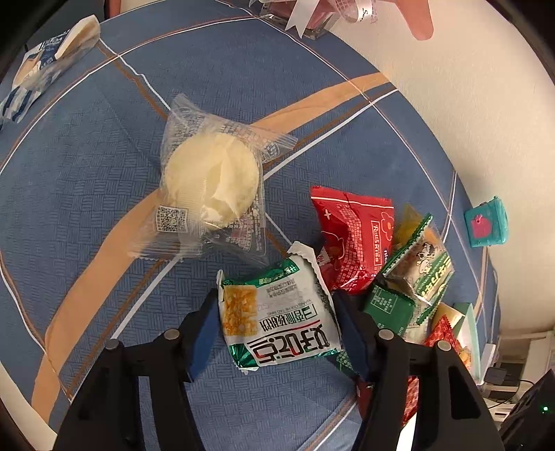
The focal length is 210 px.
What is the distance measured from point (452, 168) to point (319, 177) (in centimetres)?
34.4

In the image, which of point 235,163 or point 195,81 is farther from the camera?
point 195,81

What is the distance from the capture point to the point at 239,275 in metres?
0.133

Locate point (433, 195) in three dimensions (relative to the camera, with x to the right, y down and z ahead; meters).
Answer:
(0.215, -0.059, 0.230)

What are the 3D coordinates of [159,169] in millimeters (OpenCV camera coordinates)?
(-80, -47, 124)

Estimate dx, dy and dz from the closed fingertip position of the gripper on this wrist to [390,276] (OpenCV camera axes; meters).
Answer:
(0.086, -0.006, 0.011)

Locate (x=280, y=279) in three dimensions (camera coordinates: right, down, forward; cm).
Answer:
(0.2, 2.0, 10.0)

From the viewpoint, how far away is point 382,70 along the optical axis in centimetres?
26.8

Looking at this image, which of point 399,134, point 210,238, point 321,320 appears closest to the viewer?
point 321,320

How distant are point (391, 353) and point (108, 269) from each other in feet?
0.504

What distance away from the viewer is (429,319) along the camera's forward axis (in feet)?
0.636

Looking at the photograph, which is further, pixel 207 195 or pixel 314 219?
pixel 314 219

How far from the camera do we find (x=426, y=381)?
0.051m

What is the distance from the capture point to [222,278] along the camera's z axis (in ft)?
0.403

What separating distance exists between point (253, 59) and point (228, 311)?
24.2cm

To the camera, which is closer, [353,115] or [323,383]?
[323,383]

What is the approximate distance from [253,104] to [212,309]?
16.4 centimetres

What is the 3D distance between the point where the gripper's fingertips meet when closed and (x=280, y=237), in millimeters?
39

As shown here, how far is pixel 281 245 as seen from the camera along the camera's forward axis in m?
0.146

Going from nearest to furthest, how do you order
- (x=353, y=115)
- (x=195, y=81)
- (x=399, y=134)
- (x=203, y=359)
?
1. (x=203, y=359)
2. (x=195, y=81)
3. (x=353, y=115)
4. (x=399, y=134)

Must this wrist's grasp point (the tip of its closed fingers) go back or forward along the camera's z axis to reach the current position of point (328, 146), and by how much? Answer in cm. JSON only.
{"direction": "forward", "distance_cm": 4.6}

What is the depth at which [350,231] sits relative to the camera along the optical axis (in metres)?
0.112

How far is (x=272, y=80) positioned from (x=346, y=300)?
207 mm

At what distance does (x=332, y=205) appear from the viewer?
0.379 ft

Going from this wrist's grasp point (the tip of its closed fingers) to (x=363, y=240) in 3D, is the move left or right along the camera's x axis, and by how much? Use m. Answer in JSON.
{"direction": "right", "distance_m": 0.050}

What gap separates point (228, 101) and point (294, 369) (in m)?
0.219

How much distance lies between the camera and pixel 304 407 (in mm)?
130
